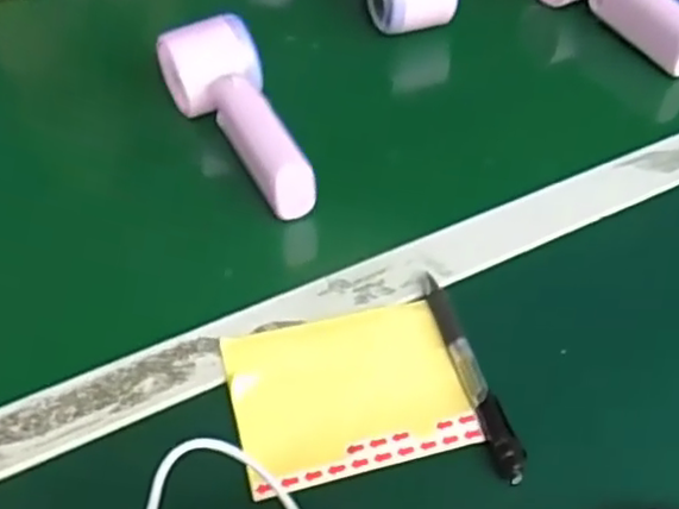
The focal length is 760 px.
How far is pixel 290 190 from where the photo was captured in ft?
1.598

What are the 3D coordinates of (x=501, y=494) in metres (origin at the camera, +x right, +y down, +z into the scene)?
(0.081, 0.120, 0.360)

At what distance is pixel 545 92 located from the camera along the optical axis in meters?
0.699

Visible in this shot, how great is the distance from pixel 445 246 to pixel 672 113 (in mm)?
277

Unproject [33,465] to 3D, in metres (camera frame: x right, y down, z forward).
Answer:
(-0.152, 0.108, 0.384)

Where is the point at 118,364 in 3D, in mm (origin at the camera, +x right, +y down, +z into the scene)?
(-120, 63, 426)

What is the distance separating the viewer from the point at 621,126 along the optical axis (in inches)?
25.87

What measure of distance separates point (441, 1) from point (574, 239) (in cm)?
24.2

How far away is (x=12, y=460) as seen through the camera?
383 mm

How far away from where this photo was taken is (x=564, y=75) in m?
0.688

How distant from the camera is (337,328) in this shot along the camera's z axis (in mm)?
431

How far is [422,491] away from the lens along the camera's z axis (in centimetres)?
36.5

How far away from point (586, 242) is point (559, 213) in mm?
26

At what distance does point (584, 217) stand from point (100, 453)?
32.8 cm

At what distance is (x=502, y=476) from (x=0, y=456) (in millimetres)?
251

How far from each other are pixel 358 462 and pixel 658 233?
26.1 centimetres

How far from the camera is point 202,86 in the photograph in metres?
0.548

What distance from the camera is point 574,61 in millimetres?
683
